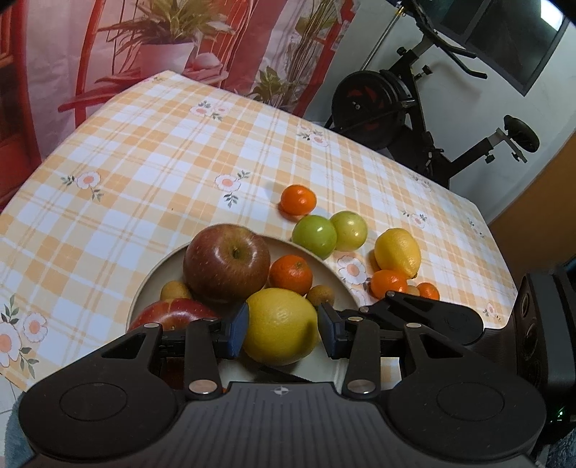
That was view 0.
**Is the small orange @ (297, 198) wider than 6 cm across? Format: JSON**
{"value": false}

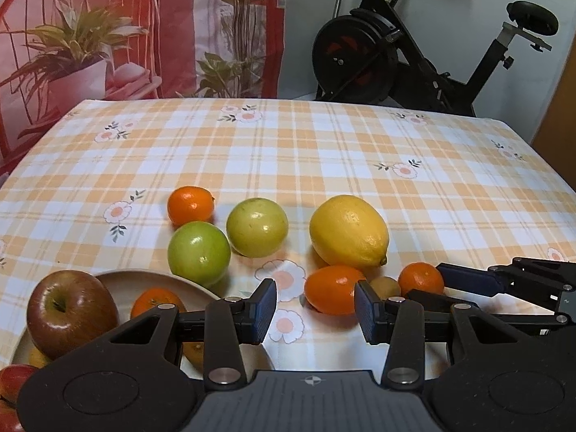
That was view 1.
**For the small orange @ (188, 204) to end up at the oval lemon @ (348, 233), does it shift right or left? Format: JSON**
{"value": "right"}

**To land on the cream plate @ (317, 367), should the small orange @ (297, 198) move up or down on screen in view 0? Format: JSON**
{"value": "down"}

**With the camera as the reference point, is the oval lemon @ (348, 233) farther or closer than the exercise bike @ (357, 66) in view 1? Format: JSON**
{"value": "closer"}

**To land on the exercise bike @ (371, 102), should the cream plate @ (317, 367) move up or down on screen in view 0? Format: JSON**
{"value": "up"}

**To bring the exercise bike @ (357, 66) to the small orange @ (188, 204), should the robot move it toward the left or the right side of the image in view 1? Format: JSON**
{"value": "left"}

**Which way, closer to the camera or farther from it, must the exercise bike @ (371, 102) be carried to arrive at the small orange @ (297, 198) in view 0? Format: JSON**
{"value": "closer"}

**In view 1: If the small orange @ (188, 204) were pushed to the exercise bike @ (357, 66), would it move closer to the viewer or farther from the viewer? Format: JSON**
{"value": "farther"}

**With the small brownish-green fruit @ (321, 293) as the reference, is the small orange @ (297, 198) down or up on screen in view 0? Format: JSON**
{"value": "up"}

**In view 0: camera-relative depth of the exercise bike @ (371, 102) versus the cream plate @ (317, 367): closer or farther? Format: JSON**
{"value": "farther"}

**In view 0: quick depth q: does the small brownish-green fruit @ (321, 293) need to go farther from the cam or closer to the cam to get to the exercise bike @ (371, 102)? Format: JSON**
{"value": "farther"}

